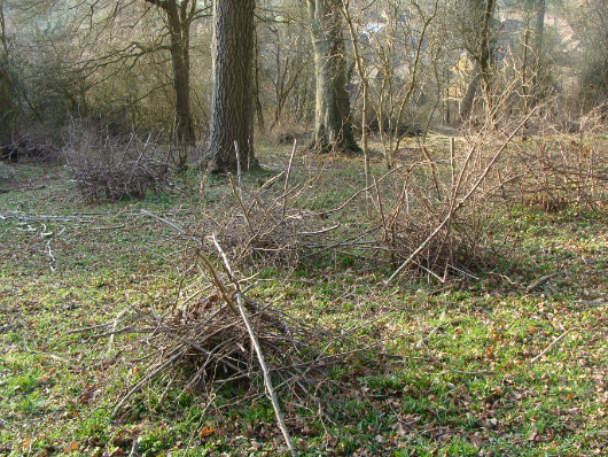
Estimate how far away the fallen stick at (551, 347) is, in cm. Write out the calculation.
Edge pixels: (529, 363), (570, 329)
Actual span ≈ 34.5 cm
Span in pixels = sqrt((570 - 529)^2 + (363 - 329)^2) = 53 px
Focal length ≈ 560 px
Distance = focal length * actual span / span in pixels = 560 * 34.5 / 53 = 364.5 cm
